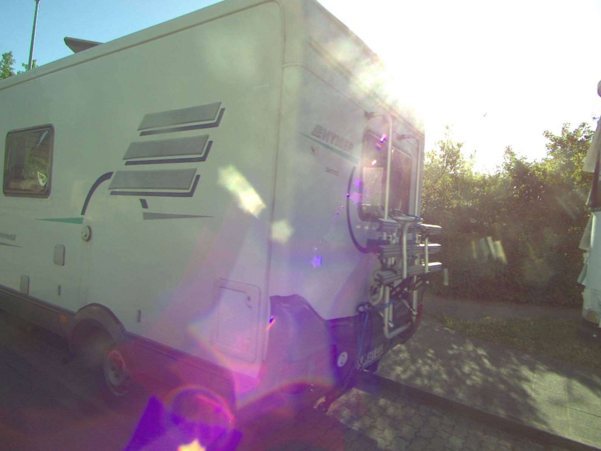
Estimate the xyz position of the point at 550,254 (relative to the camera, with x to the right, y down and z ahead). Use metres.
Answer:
(6.17, 0.68, 8.74)

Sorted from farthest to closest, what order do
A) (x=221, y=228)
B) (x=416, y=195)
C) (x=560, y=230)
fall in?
(x=560, y=230) → (x=416, y=195) → (x=221, y=228)

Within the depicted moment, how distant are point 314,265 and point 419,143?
1879 millimetres

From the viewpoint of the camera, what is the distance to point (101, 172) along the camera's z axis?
2837 millimetres

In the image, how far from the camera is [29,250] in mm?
3495

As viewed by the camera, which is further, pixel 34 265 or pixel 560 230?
pixel 560 230

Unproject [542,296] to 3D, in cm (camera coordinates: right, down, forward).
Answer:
(571, 161, 835)

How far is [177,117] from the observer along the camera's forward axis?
2.36m

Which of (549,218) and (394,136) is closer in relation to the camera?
(394,136)

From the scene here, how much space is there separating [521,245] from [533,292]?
1.48 metres

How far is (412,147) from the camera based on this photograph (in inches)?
126

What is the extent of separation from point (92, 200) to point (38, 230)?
93 cm

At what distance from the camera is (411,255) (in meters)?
2.42

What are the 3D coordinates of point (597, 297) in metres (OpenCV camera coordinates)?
(4.39, 1.02, 5.17)

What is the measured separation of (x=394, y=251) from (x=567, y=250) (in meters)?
8.04

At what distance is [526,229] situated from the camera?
9.19m

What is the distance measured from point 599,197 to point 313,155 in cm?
563

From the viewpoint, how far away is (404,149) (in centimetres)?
307

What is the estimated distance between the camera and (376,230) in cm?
274

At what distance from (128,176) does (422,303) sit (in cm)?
259

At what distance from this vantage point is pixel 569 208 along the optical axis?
9184mm

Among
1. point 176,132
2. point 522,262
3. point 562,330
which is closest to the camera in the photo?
point 176,132

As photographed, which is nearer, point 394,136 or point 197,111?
point 197,111
